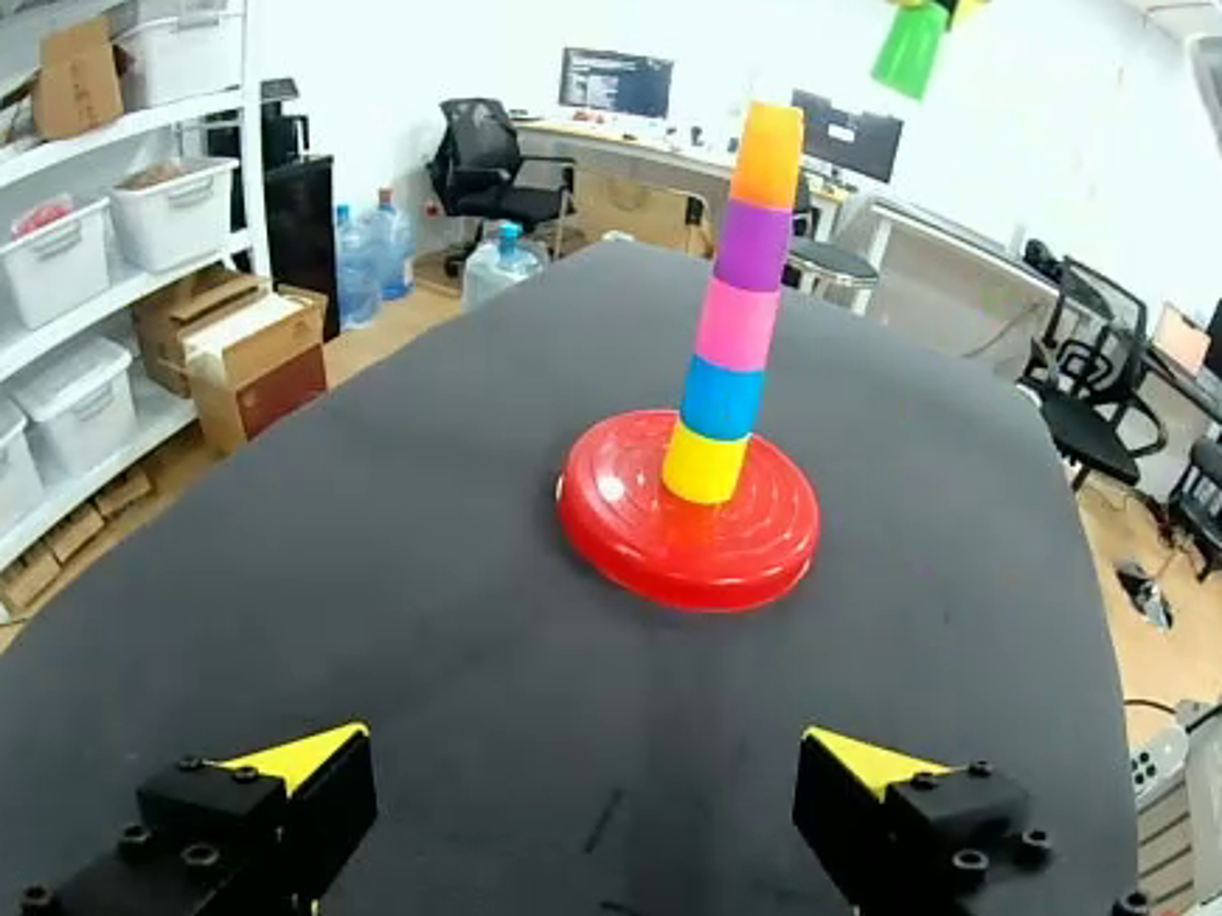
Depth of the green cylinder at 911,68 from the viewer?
Maybe 1738 mm.
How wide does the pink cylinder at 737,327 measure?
Somewhere near 39 mm.
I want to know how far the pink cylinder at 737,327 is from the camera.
Roughly 296 mm.
